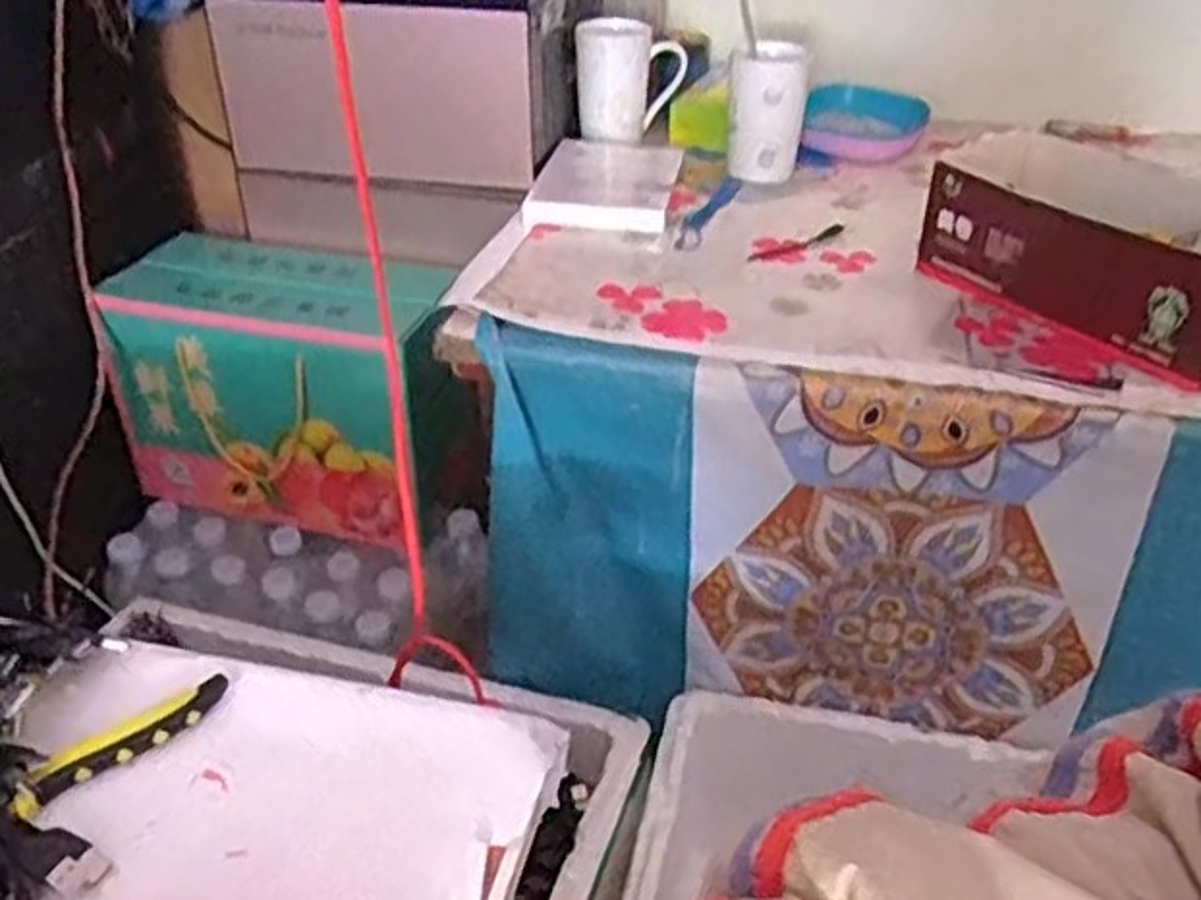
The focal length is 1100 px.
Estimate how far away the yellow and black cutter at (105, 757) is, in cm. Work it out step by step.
Opposite edges: (9, 807), (229, 679)
True span across the view ≈ 12.0 cm
Apparent span = sqrt((229 - 9)^2 + (807 - 679)^2) = 255 px
Distance from the camera = focal length * true span / apparent span = 1100 * 12.0 / 255 = 51.8 cm
